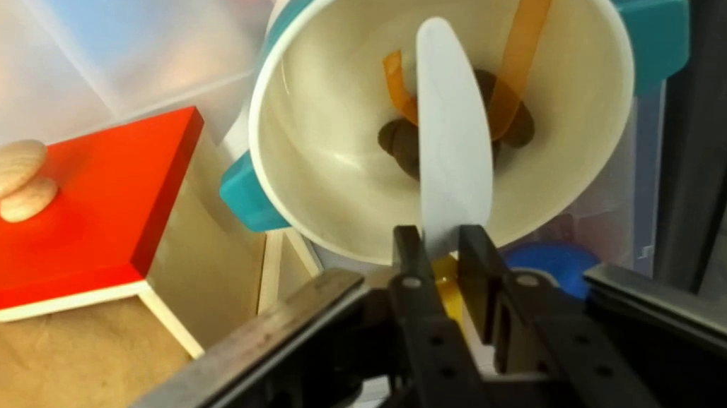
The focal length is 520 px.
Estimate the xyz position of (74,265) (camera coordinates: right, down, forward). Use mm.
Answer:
(-89, 19, 158)

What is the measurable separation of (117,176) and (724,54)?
30.3 cm

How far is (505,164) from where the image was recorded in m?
0.223

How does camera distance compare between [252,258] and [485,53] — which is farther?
[252,258]

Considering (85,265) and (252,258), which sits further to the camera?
(252,258)

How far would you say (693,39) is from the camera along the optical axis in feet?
0.903

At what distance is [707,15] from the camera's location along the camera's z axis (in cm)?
26.5

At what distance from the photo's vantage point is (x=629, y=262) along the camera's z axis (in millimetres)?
321

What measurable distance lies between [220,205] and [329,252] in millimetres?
94

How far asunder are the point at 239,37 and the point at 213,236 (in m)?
0.081

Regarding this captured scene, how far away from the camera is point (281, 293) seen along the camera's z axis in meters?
0.244

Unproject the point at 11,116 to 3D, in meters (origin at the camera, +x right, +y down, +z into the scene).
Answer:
(-0.156, -0.039, 0.227)

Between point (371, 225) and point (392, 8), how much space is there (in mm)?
89

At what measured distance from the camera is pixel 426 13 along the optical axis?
0.202 meters

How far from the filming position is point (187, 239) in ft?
0.621

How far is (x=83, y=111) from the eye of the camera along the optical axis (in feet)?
0.742

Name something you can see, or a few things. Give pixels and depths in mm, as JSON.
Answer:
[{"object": "dish", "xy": [319, 183], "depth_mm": 225}, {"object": "knife", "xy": [455, 152], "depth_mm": 163}]

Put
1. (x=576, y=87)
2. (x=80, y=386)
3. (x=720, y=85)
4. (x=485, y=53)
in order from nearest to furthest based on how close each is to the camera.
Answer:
(x=80, y=386), (x=576, y=87), (x=485, y=53), (x=720, y=85)
